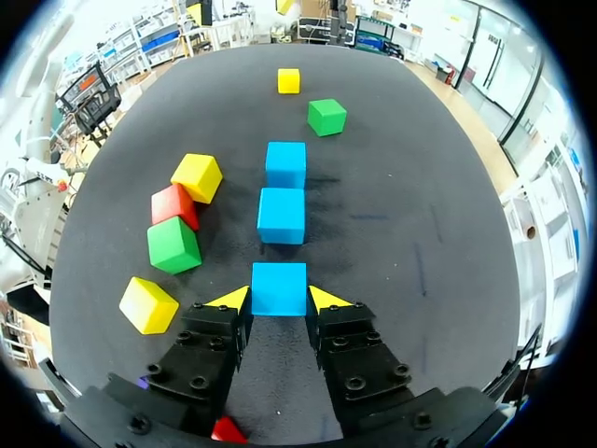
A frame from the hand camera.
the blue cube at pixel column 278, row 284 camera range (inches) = 4
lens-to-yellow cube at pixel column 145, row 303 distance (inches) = 4
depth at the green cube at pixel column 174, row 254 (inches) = 5
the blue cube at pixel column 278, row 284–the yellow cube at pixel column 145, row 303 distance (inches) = 4
